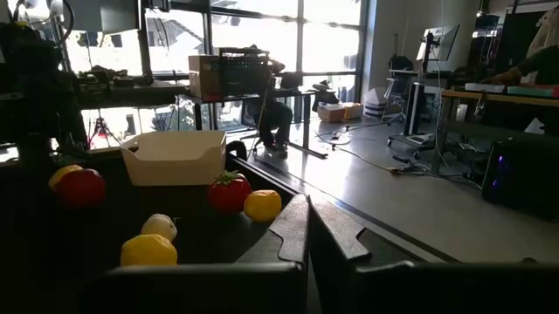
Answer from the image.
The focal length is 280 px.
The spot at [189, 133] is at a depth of 0.649 metres.
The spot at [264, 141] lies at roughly 3.358 metres from the camera.
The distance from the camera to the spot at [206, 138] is 0.652 metres.
